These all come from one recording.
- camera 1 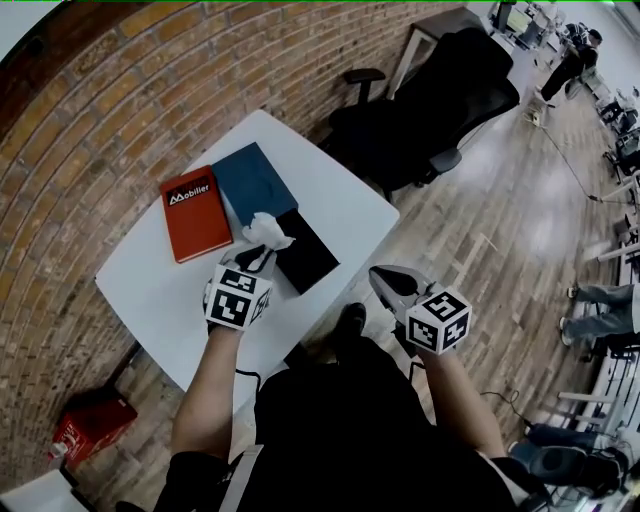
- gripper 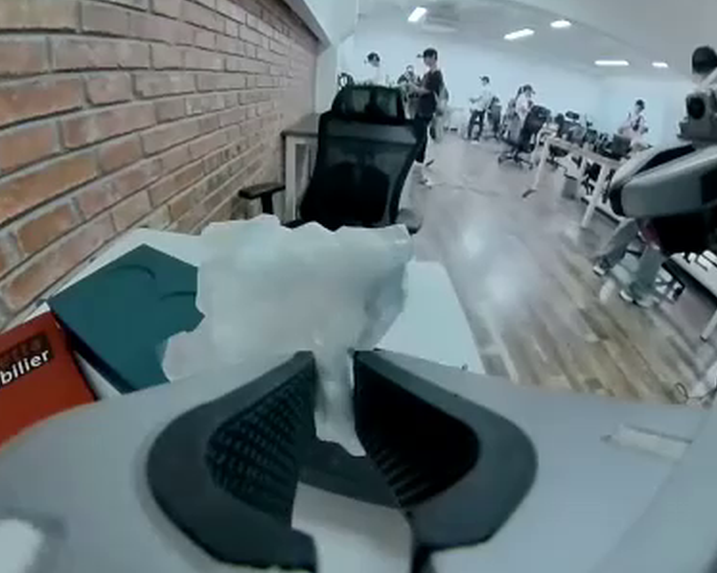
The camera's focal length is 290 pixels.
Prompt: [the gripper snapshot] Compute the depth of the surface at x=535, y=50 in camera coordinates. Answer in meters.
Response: 3.34 m

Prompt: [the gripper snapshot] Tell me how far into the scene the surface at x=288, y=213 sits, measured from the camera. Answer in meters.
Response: 1.80 m

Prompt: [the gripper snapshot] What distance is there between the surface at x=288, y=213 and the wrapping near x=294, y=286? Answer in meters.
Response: 1.81 m

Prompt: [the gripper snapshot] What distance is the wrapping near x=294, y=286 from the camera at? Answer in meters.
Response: 0.11 m

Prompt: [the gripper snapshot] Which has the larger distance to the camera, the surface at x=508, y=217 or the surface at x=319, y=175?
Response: the surface at x=508, y=217

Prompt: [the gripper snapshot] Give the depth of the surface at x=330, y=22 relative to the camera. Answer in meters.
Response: 1.67 m

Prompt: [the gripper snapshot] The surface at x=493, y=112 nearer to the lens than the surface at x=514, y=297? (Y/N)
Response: N

